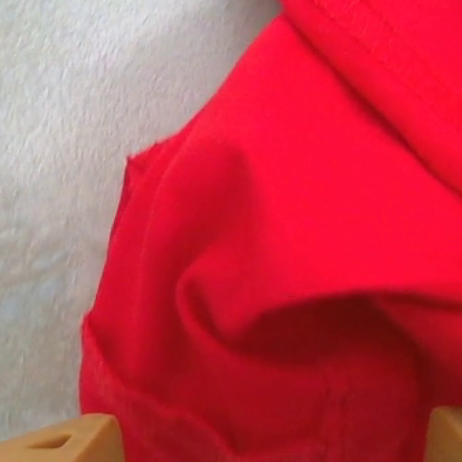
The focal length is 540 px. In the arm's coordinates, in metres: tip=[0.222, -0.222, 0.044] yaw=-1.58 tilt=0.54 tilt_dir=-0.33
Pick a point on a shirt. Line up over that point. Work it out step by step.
Shirt: at (380, 228)
Going straight down, the gripper lands at: (270, 434)
Offset right in the picture ≈ 0.014 m
Offset up in the picture ≈ 0.035 m
Picture right, in the arm's axes = (cos(yaw), sin(yaw)) = (cos(-1.58), sin(-1.58)) = (-0.009, -1.000)
Picture up, in the arm's axes = (-sin(yaw), cos(yaw)) = (1.000, -0.009)
Move = offset right · picture right + offset up · picture up = 0.014 · (-0.009, -1.000) + 0.035 · (1.000, -0.009) = (0.035, -0.014) m
New position = tip + move = (0.222, -0.222) + (0.035, -0.014) = (0.257, -0.236) m
Distance to move = √(0.035² + (-0.014)²) = 0.038 m
Already lined up (within 0.02 m)? 0.038 ≥ 0.02, so no
